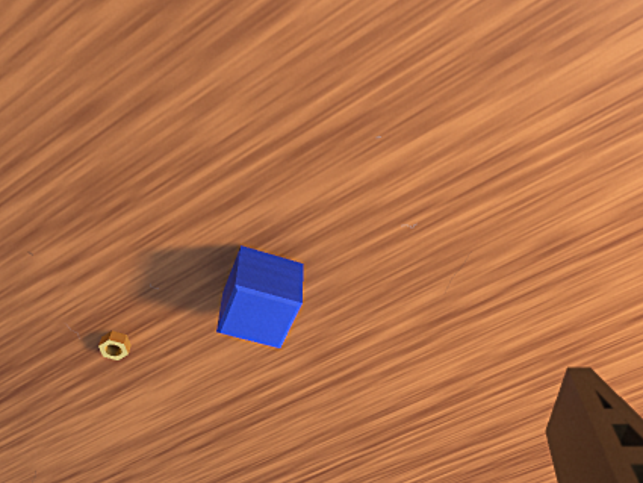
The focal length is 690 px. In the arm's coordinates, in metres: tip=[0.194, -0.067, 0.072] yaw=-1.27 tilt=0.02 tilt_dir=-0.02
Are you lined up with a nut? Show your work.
Nut: at (111, 342)
Spot straight below the gripper: (287, 103)
Offset right in the picture ≈ -0.068 m
Offset up in the picture ≈ -0.093 m
Picture right, in the arm's axes = (cos(yaw), sin(yaw)) = (cos(-1.27), sin(-1.27)) = (0.296, -0.955)
Picture up, in the arm's axes = (-sin(yaw), cos(yaw)) = (0.955, 0.296)
Move = offset right · picture right + offset up · picture up = -0.068 · (0.296, -0.955) + (-0.093) · (0.955, 0.296) = (-0.109, 0.037) m
New position = tip + move = (0.194, -0.067) + (-0.109, 0.037) = (0.085, -0.030) m
Length of the move = √((-0.109)² + 0.037²) = 0.115 m
Lined up (within 0.02 m)? 0.115 ≥ 0.02, so no
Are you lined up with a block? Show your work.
Block: at (260, 297)
Spot straight below the gripper: (287, 103)
Offset right in the picture ≈ -0.009 m
Offset up in the picture ≈ -0.056 m
Picture right, in the arm's axes = (cos(yaw), sin(yaw)) = (cos(-1.27), sin(-1.27)) = (0.296, -0.955)
Picture up, in the arm's axes = (-sin(yaw), cos(yaw)) = (0.955, 0.296)
Move = offset right · picture right + offset up · picture up = -0.009 · (0.296, -0.955) + (-0.056) · (0.955, 0.296) = (-0.056, -0.008) m
New position = tip + move = (0.194, -0.067) + (-0.056, -0.008) = (0.138, -0.075) m
Length of the move = √((-0.056)² + (-0.008)²) = 0.057 m
Lined up (within 0.02 m)? 0.057 ≥ 0.02, so no
